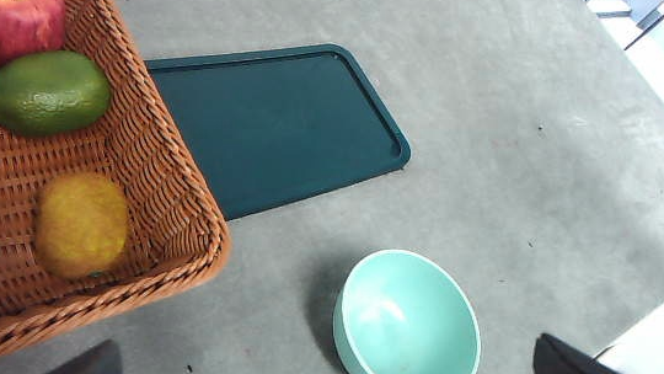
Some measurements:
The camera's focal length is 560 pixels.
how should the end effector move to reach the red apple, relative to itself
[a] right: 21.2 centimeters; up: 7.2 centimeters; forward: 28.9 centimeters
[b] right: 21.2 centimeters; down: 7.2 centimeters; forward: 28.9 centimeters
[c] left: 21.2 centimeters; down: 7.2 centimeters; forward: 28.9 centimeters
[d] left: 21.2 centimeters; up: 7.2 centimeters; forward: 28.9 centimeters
[d] left: 21.2 centimeters; up: 7.2 centimeters; forward: 28.9 centimeters

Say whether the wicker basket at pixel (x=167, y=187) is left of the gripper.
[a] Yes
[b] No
[a] Yes

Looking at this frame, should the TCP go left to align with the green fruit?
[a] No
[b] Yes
[b] Yes

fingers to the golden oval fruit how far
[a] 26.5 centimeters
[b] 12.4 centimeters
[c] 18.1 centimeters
[a] 26.5 centimeters

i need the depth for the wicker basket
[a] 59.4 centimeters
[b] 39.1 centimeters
[b] 39.1 centimeters

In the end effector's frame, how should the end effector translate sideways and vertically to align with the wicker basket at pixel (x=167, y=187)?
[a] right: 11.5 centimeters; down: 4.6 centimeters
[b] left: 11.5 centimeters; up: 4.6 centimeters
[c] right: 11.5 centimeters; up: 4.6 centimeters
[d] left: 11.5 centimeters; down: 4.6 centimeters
[d] left: 11.5 centimeters; down: 4.6 centimeters

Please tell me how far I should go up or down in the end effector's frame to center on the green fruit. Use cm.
up: 2.0 centimeters

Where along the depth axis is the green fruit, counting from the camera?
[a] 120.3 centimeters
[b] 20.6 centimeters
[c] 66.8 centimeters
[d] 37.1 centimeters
[d] 37.1 centimeters

